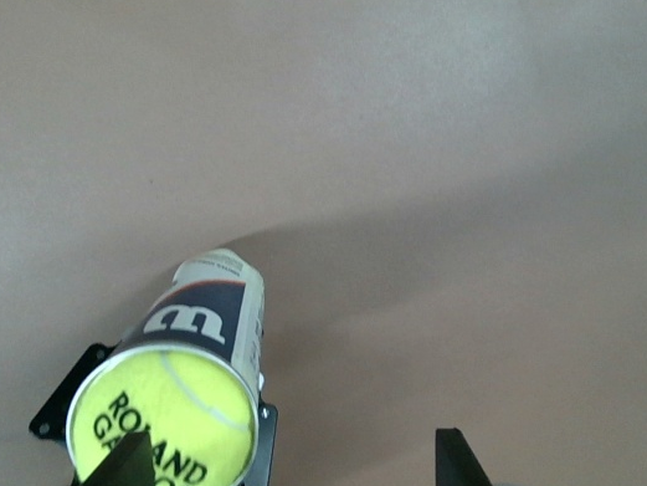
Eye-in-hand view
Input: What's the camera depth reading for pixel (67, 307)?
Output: About 37.8 centimeters from the camera.
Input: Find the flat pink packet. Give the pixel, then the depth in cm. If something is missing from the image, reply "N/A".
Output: N/A
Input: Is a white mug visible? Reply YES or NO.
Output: NO
